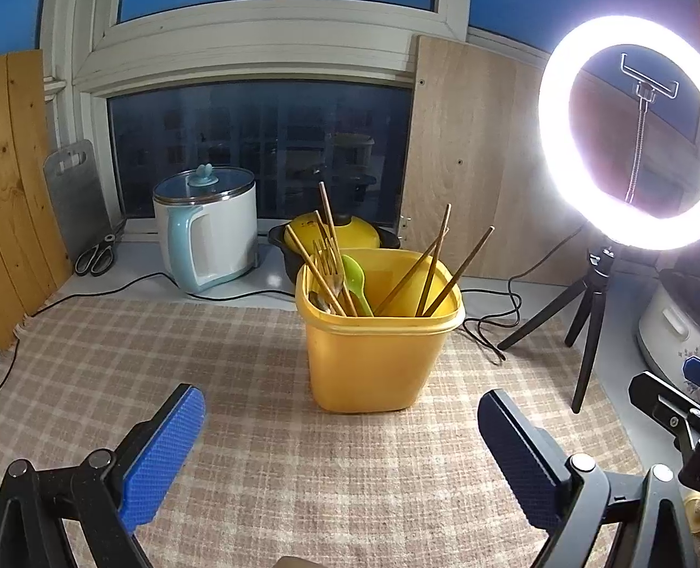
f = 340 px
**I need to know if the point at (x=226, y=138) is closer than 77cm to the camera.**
yep

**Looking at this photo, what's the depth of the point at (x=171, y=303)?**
45.4cm

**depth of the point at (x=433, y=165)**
50.9cm

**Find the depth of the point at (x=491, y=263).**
59.3cm

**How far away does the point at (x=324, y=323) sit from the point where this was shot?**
25.2cm

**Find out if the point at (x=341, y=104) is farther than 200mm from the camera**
yep

